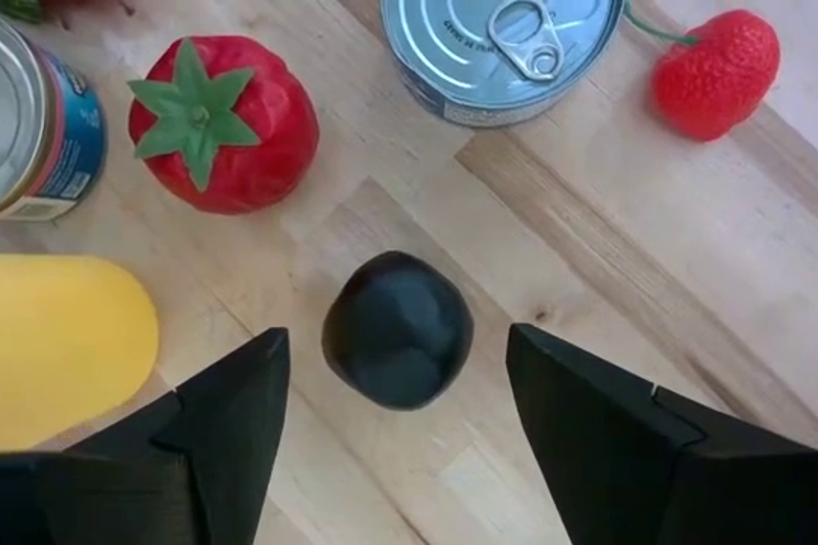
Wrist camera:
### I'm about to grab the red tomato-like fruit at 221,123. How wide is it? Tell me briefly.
Approximately 5.8 cm.

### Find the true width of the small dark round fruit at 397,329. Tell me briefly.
I'd estimate 4.8 cm.

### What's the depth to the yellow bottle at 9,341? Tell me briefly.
Close to 14.4 cm.

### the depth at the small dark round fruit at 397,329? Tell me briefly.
Roughly 16.1 cm from the viewpoint.

